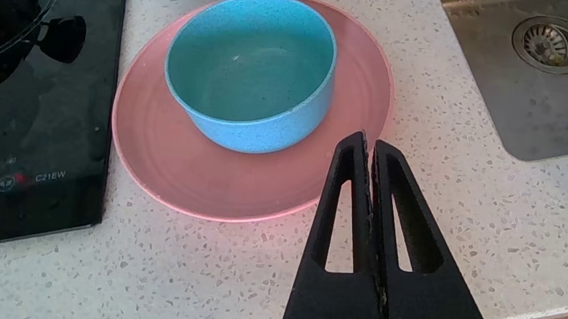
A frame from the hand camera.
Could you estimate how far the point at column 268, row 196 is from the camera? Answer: 23.4 centimetres.
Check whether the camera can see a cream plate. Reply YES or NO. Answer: NO.
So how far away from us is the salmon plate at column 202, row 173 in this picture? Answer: 24.4 centimetres.
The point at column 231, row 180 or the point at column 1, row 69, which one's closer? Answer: The point at column 231, row 180.
